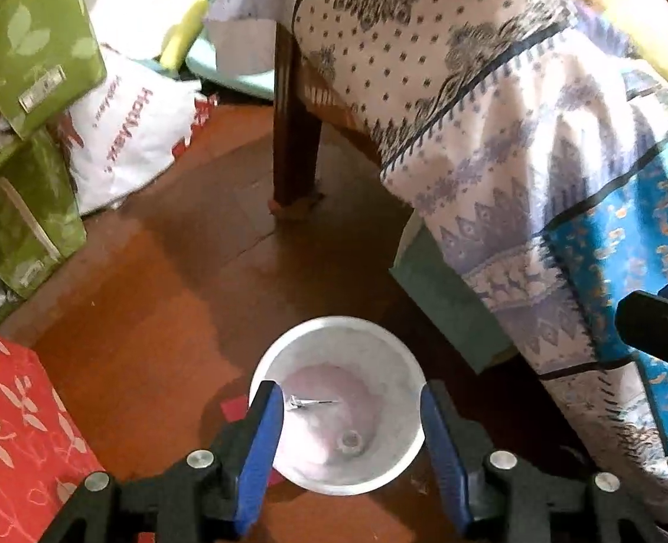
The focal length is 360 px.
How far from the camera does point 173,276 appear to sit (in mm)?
579

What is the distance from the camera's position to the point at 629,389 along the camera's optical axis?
197 millimetres

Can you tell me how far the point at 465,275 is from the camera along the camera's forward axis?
0.277 metres

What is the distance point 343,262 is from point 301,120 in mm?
258

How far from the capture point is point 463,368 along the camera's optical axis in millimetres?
569

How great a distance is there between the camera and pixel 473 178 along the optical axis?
22.9 centimetres

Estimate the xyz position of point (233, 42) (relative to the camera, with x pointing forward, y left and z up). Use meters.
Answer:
(0.362, 0.123, 0.277)

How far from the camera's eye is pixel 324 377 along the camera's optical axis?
0.498 meters

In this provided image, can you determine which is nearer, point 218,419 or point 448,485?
point 448,485

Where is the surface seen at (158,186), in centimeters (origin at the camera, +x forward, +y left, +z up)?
(65.4, 35.2, 17.5)

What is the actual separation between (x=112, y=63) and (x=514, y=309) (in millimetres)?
696

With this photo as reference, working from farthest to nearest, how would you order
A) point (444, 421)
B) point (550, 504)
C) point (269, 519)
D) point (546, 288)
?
1. point (269, 519)
2. point (546, 288)
3. point (444, 421)
4. point (550, 504)

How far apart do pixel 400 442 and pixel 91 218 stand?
26.78 inches

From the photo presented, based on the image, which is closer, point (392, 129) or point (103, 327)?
point (392, 129)

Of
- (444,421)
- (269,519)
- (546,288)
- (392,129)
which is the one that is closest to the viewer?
(444,421)

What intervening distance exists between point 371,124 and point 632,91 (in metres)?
0.224

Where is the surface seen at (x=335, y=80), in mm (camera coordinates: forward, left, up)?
(306, 1, 179)

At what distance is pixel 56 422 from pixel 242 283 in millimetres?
385

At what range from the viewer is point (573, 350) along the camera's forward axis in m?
0.235

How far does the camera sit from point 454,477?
0.071m

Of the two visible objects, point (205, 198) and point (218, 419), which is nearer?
point (218, 419)

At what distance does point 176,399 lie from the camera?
494mm

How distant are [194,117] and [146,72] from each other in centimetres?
16.6
